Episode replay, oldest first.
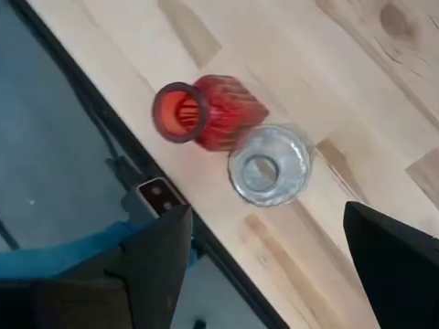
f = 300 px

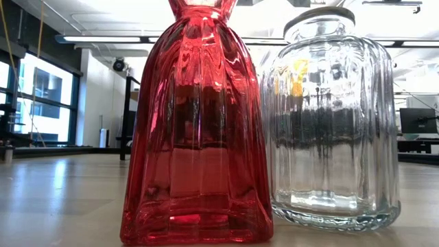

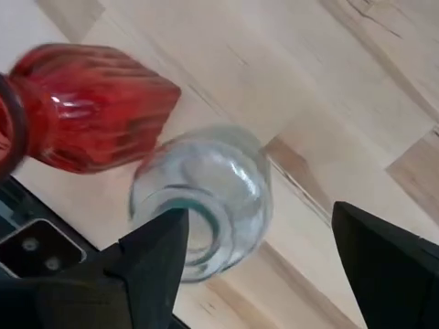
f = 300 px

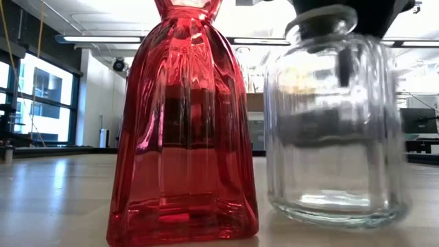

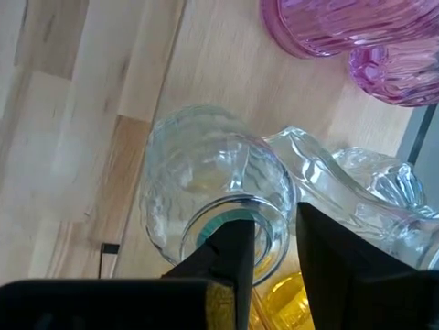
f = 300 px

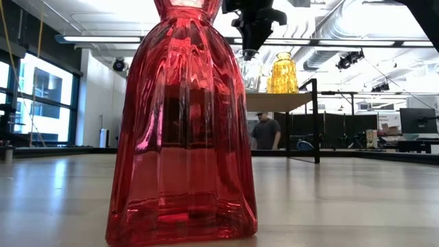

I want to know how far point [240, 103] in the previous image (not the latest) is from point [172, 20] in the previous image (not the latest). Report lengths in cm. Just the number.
16.3
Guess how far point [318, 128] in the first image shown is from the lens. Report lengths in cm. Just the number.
26.0
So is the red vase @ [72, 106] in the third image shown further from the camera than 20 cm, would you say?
nope
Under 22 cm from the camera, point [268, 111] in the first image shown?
nope
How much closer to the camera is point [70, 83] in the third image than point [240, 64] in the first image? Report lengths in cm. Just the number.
16.0
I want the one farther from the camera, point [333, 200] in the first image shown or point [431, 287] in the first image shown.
point [333, 200] in the first image shown
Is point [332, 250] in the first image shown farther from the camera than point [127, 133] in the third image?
yep
